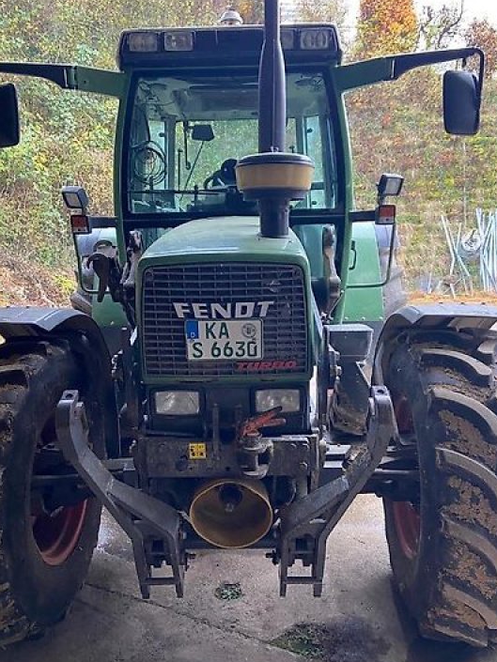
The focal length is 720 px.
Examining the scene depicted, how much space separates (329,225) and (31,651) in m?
2.25

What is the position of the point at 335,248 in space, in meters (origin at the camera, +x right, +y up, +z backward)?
(0.43, 0.41, -3.53)

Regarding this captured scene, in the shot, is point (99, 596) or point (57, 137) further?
point (57, 137)

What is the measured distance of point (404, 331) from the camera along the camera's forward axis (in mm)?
2793

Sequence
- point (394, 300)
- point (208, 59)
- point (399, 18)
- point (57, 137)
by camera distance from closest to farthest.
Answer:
point (208, 59), point (394, 300), point (57, 137), point (399, 18)

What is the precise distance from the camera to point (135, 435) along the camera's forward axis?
7.97ft

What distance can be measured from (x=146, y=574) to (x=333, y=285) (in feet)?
4.46

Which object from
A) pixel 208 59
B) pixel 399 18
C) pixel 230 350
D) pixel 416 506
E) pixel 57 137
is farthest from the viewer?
pixel 399 18

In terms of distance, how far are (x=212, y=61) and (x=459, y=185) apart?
991cm

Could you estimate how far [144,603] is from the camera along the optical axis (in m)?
3.04

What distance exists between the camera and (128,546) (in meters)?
3.54

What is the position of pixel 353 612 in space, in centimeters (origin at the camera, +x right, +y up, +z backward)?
(44, -117, -296)

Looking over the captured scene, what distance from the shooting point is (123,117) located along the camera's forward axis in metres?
3.46

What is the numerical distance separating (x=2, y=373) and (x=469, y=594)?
1761mm

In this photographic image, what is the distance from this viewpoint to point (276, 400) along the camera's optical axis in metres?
2.38

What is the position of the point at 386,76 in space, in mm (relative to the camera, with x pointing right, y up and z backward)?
(622, 1147, -3247)

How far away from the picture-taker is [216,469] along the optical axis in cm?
231

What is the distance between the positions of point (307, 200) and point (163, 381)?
152 cm

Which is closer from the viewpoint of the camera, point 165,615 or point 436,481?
point 436,481

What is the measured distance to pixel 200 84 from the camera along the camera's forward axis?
3.41 meters

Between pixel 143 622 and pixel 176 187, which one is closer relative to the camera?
pixel 143 622

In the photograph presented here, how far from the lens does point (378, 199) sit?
357 cm

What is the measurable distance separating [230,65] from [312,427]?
1.81m
